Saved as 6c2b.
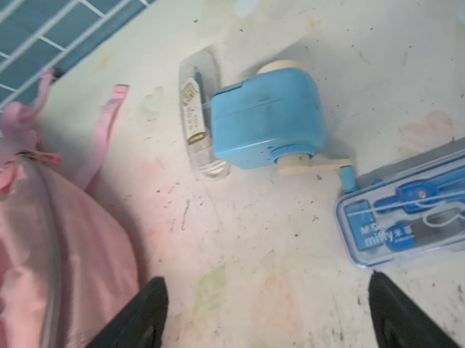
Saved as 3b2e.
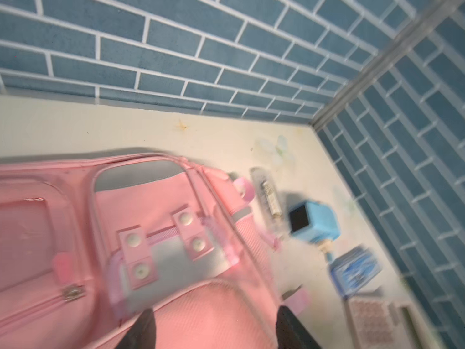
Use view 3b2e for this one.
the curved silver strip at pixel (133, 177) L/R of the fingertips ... left
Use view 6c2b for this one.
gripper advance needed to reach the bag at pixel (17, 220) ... 110 millimeters
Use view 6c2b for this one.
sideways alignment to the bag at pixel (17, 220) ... left by 216 millimeters
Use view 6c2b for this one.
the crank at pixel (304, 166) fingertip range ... 105 millimeters
